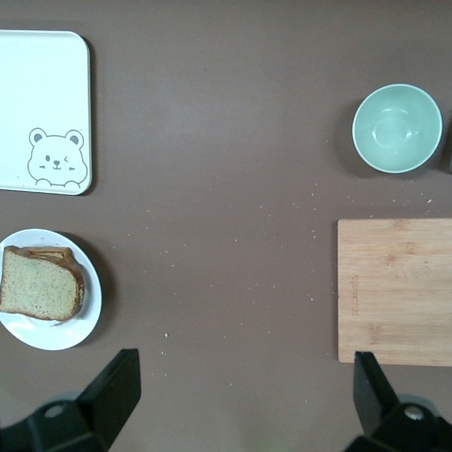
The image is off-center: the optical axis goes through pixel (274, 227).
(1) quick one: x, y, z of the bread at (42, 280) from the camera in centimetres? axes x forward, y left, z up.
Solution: (61.0, 39.2, -8.9)
